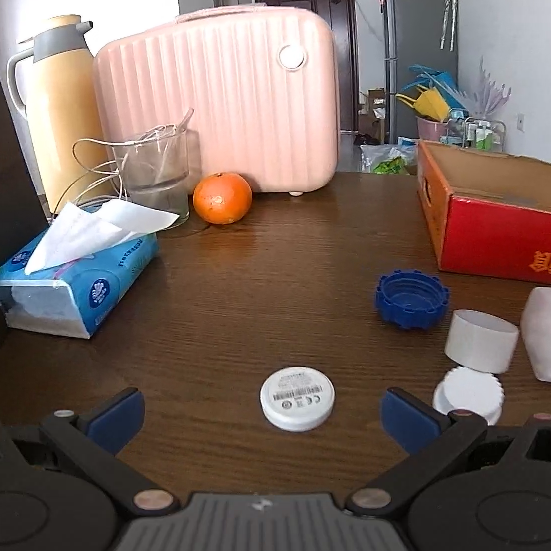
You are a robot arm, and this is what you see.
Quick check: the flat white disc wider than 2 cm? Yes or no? yes
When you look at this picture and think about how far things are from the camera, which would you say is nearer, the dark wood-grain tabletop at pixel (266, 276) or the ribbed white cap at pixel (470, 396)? ribbed white cap
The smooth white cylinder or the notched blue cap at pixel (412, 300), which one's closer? smooth white cylinder
